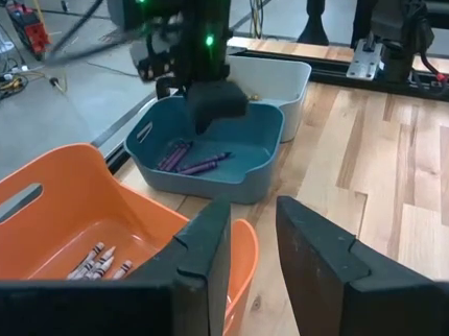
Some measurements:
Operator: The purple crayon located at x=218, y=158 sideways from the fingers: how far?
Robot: 19 mm left.
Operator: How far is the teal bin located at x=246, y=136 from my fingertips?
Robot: Approximately 424 mm.
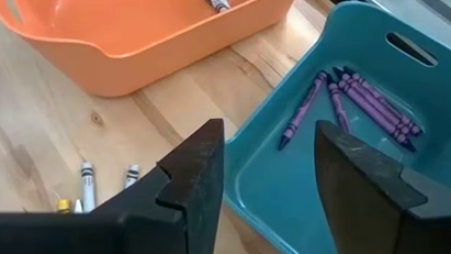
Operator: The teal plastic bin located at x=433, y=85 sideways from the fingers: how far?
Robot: 154 mm right.
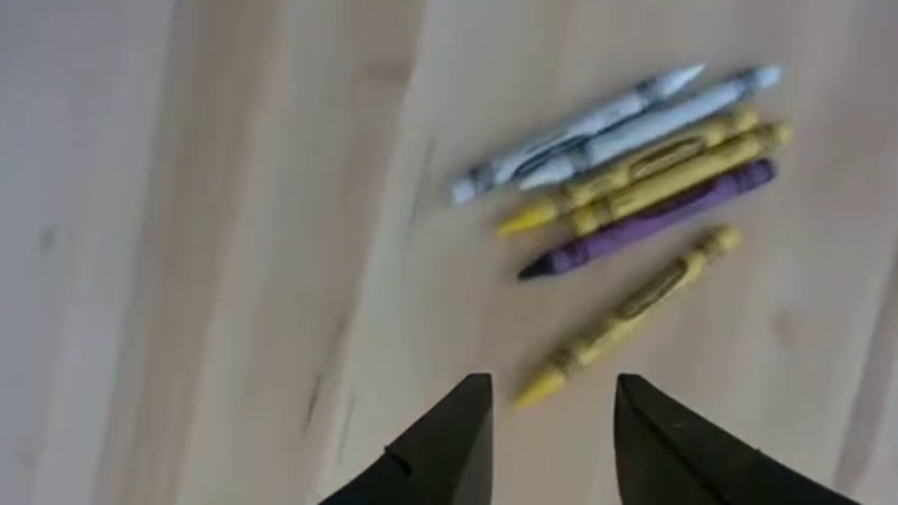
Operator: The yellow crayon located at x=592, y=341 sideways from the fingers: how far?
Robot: 17 mm right.
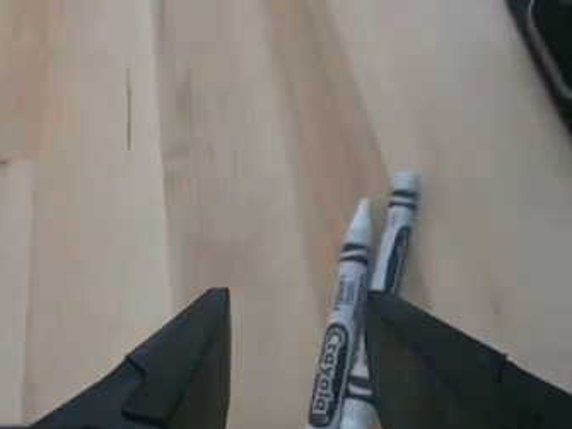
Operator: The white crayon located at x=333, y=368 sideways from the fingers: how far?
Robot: 13 mm right.
